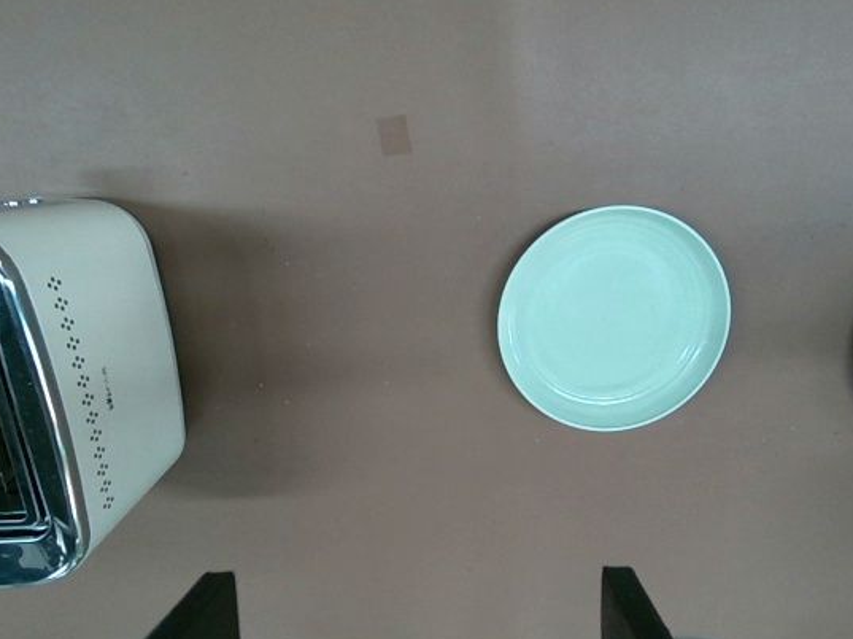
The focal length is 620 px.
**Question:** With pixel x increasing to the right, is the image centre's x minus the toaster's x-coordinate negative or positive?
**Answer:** positive

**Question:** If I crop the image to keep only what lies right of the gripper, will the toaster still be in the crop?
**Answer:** no

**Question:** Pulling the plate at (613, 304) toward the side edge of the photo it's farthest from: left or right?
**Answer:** left

